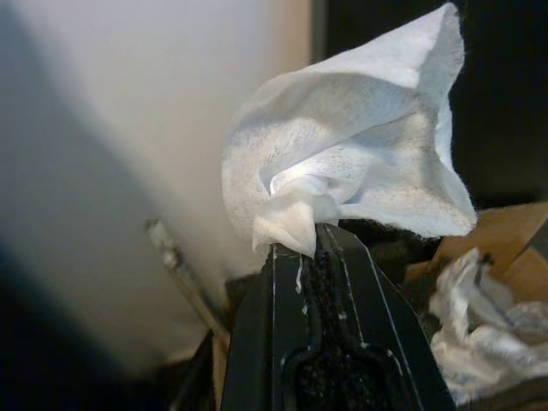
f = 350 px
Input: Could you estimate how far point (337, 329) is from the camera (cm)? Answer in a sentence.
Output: That's 6.3 cm.
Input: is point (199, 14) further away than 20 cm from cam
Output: yep
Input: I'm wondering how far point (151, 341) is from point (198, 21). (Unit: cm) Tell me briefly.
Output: ~67.9 cm
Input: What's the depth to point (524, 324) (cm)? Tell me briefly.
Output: About 41.6 cm from the camera.
